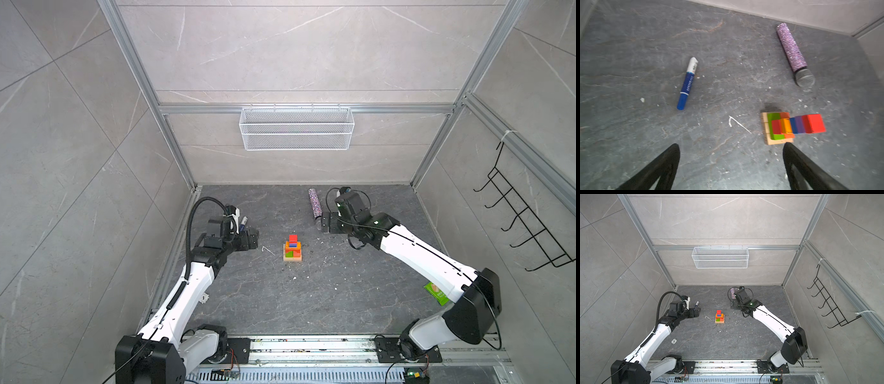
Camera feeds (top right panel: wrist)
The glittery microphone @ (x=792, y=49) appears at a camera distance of 0.366m.
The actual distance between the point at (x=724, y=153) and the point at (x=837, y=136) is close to 0.368m.
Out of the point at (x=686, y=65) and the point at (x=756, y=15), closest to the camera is the point at (x=686, y=65).
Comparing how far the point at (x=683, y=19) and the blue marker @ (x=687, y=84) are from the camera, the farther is the point at (x=683, y=19).
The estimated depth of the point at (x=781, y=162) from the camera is 0.268m.
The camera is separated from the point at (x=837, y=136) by 0.339m.
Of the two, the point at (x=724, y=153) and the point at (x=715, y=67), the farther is the point at (x=715, y=67).
